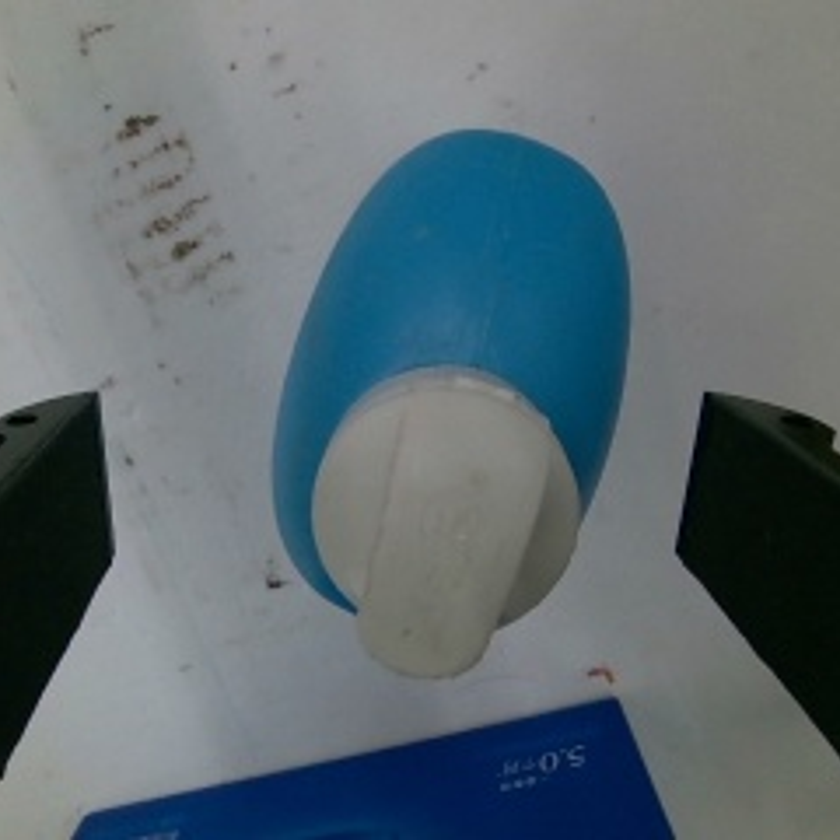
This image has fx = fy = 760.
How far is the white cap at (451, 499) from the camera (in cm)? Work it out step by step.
True span ≈ 3.2 cm
Edge pixels: (349, 597), (541, 414)
Span in the image = √((541 - 349)² + (597 - 414)²) = 265 px
Depth = focal length · true span / span in the image = 760 · 3.2 / 265 = 9.2 cm
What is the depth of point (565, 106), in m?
0.26
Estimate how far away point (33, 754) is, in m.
0.34
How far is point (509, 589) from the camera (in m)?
0.09
